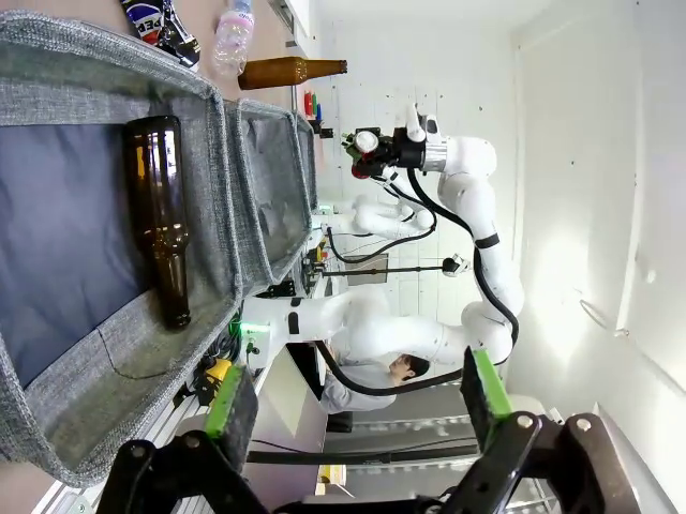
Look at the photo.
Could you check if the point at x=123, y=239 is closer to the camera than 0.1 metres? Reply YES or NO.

NO

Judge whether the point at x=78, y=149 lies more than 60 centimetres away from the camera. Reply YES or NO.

NO

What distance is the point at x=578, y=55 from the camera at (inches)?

~79.1 inches

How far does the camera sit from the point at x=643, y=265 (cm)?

~173.9 centimetres

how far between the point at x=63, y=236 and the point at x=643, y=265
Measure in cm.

~242.8 centimetres

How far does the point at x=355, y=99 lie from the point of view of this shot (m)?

~3.260 metres

